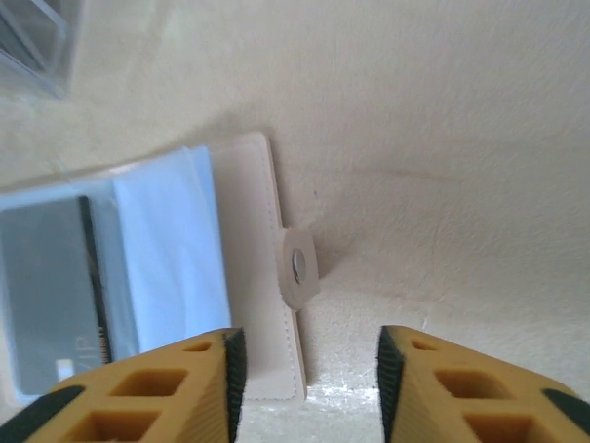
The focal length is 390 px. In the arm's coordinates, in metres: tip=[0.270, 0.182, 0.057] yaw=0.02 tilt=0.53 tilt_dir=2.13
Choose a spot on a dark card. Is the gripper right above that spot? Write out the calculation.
Dark card: pixel (44, 297)
Spot straight below the gripper: (353, 294)
Error right in the image ≈ -0.137 m
Error up in the image ≈ -0.007 m
Image right, in the arm's axes = (cos(yaw), sin(yaw)) = (cos(0.02), sin(0.02)) = (1.000, 0.020)
Image up, in the arm's axes = (-sin(yaw), cos(yaw)) = (-0.020, 1.000)
Move = error right × image right + error up × image up = -0.137 × (1.000, 0.020) + (-0.007) × (-0.020, 1.000) = (-0.137, -0.010) m
New position = tip + move = (0.270, 0.182) + (-0.137, -0.010) = (0.133, 0.172) m
Distance to move = √((-0.137)² + (-0.010)²) = 0.137 m
Lined up (within 0.02 m)? 0.137 ≥ 0.02, so no
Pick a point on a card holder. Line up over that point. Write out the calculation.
Card holder: pixel (166, 238)
Spot straight below the gripper: (353, 294)
Error right in the image ≈ -0.078 m
Error up in the image ≈ 0.020 m
Image right, in the arm's axes = (cos(yaw), sin(yaw)) = (cos(0.02), sin(0.02)) = (1.000, 0.020)
Image up, in the arm's axes = (-sin(yaw), cos(yaw)) = (-0.020, 1.000)
Move = error right × image right + error up × image up = -0.078 × (1.000, 0.020) + 0.020 × (-0.020, 1.000) = (-0.078, 0.018) m
New position = tip + move = (0.270, 0.182) + (-0.078, 0.018) = (0.192, 0.200) m
Distance to move = √((-0.078)² + 0.018²) = 0.080 m
Lined up already (within 0.02 m)? 0.080 ≥ 0.02, so no
